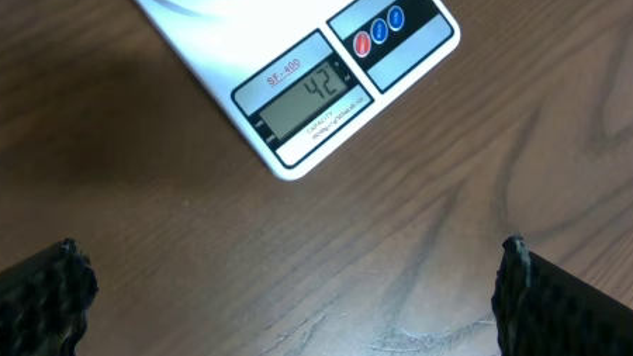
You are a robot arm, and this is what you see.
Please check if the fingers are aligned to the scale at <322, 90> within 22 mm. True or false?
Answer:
False
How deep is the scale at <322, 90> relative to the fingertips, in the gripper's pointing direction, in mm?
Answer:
About 178 mm along the axis.
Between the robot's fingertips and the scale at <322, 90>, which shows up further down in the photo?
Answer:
In the photo, the robot's fingertips appear further down.
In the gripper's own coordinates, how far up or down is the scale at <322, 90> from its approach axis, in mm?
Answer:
Shift 36 mm down.
